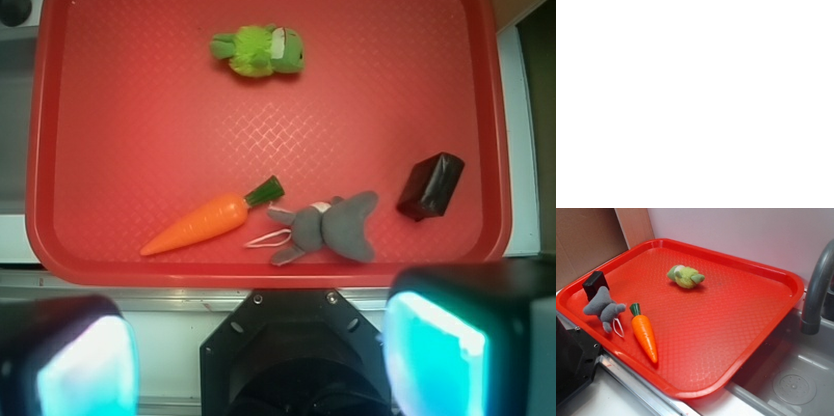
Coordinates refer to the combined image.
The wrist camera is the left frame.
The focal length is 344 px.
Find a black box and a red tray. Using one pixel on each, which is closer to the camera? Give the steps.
Black box: at (429, 186), depth ≈ 25.3 cm
Red tray: at (261, 264), depth ≈ 28.7 cm
Depths: 25.3 < 28.7
Closer to the camera: black box
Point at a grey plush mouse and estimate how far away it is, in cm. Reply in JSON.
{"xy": [327, 229], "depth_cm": 25.0}
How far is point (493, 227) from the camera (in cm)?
28.5
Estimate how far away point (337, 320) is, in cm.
27.0
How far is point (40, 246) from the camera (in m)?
0.270
